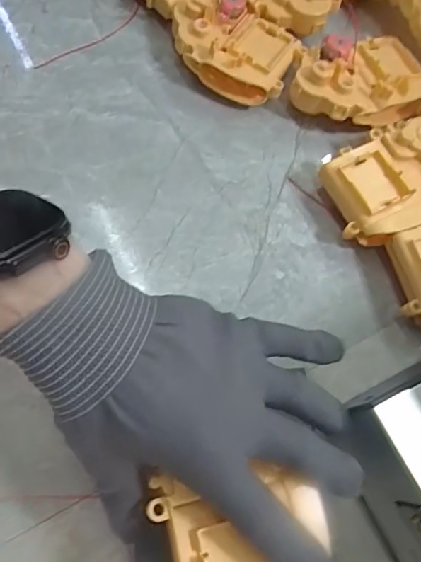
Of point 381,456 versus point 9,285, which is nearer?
point 9,285

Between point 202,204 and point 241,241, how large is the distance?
39 millimetres

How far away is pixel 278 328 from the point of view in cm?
23.9

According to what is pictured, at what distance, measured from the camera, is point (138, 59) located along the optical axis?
0.382 m

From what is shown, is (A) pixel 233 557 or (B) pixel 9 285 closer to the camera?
(B) pixel 9 285

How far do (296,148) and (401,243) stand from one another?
0.358ft

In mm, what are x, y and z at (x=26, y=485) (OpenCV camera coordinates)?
(-104, 116, 274)

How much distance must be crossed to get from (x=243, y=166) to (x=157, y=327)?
7.63 inches

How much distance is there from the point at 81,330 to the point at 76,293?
1.4cm

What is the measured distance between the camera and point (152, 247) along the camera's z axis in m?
0.331

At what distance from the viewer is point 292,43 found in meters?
0.367

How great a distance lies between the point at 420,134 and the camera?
13.20 inches

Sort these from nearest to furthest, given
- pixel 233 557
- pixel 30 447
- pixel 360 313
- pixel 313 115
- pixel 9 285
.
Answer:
pixel 9 285
pixel 233 557
pixel 30 447
pixel 360 313
pixel 313 115

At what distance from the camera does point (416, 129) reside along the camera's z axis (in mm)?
336

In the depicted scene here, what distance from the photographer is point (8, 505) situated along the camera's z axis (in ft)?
0.889

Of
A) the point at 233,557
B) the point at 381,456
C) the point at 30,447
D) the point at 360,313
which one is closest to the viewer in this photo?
the point at 233,557

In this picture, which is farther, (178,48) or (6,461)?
(178,48)

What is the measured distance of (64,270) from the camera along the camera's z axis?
0.194 m

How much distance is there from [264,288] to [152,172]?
11.8 cm

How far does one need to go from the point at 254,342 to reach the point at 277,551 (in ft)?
0.282

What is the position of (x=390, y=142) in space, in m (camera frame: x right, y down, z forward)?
(0.126, -0.097, 0.338)

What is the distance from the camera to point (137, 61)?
1.251 feet

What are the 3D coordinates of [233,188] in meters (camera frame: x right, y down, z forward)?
(0.017, -0.068, 0.351)
